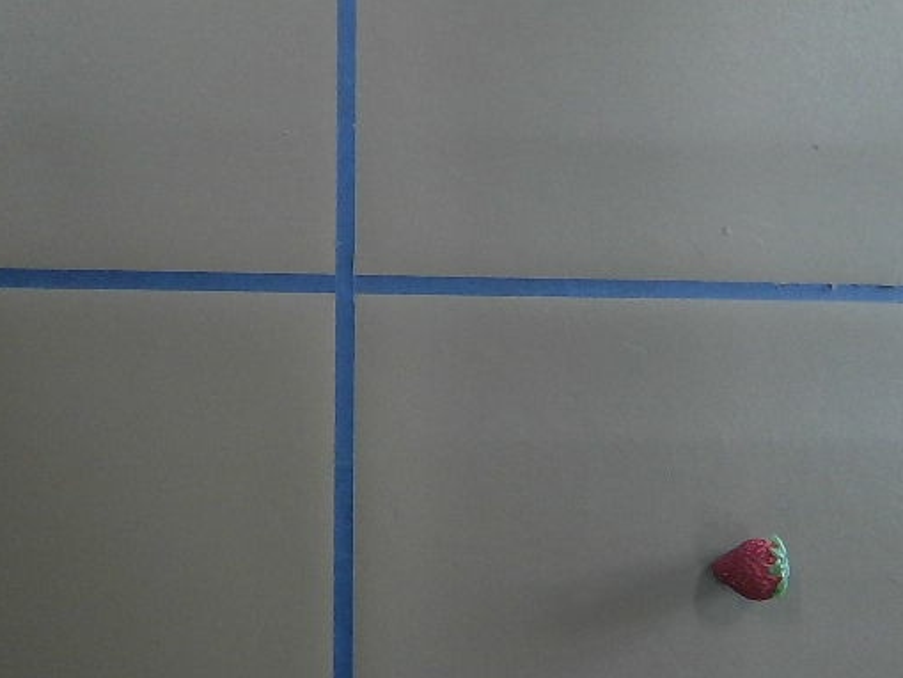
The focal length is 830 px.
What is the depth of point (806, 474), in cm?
44.8
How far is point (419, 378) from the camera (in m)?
0.43
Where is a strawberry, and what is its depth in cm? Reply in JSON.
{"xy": [754, 568], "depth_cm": 41.4}
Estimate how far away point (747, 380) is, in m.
0.45
